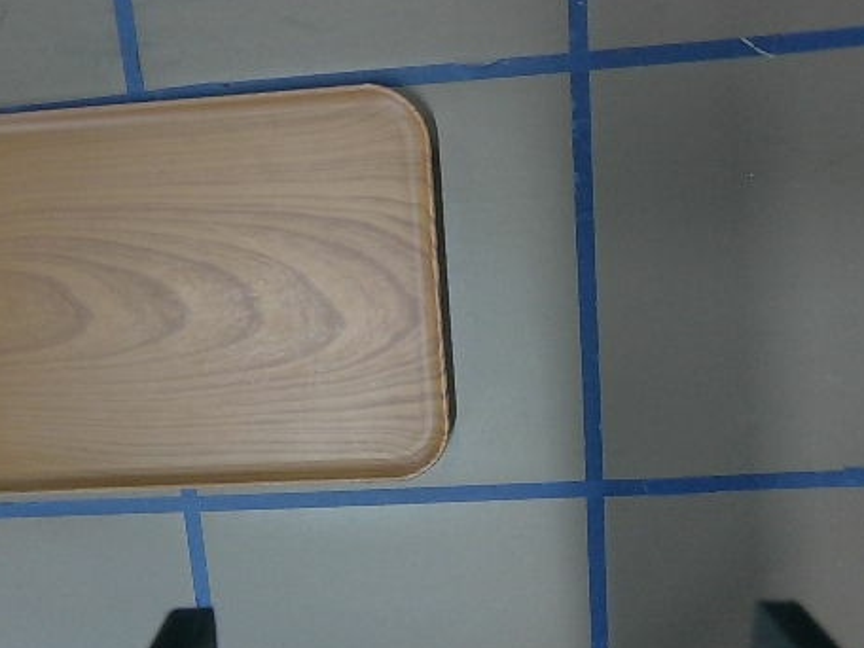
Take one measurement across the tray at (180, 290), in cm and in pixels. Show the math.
True span ≈ 22.6 cm
Edges: (157, 102), (187, 484)
Span in the image = √((187 − 157)² + (484 − 102)²) = 383 px
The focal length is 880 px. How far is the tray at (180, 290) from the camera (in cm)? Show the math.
Distance from the camera = focal length × true span / span in the image = 880 × 22.6 / 383 = 51.9 cm
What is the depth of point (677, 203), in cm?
47.7
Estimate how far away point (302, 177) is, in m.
0.490
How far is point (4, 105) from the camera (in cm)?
49.8
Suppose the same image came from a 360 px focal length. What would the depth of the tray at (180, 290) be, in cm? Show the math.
Distance from the camera = focal length × true span / span in the image = 360 × 22.6 / 383 = 21.2 cm
